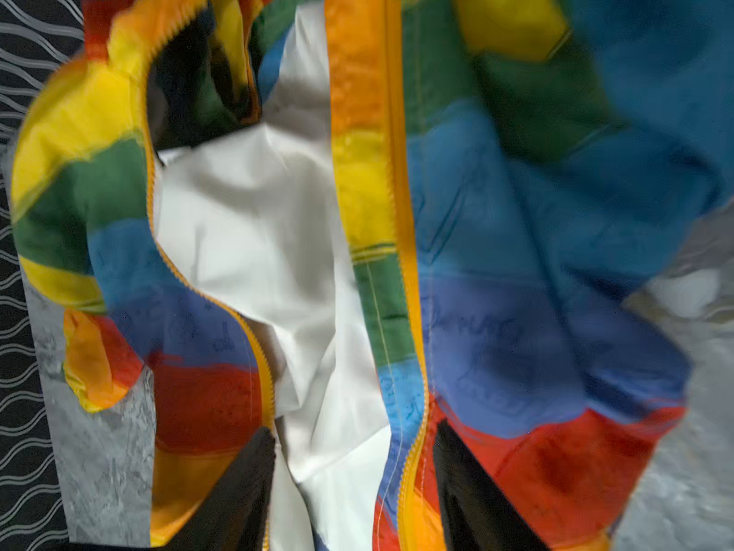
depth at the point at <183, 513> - 8.0 in
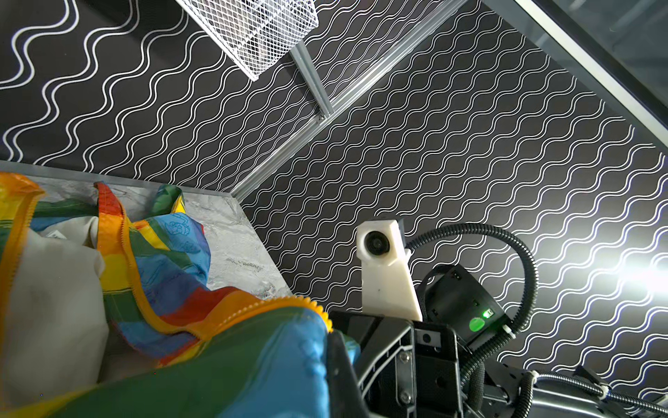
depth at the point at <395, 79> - 26.5 in
